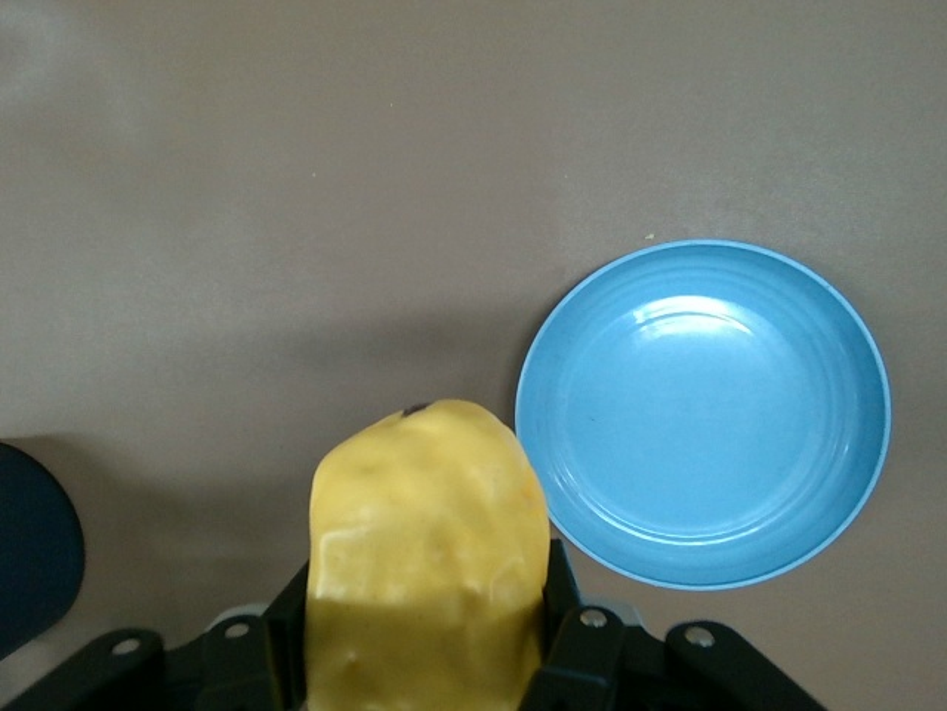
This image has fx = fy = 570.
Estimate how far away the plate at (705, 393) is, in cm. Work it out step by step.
Real size ≈ 19.5 cm
Edge pixels: (641, 251), (772, 577)
Apparent size = √((772 - 641)² + (577 - 251)²) = 351 px
Distance = focal length · real size / apparent size = 570 · 19.5 / 351 = 31.7 cm
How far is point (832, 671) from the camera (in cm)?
33.9
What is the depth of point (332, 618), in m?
0.12
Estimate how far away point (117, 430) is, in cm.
40.7
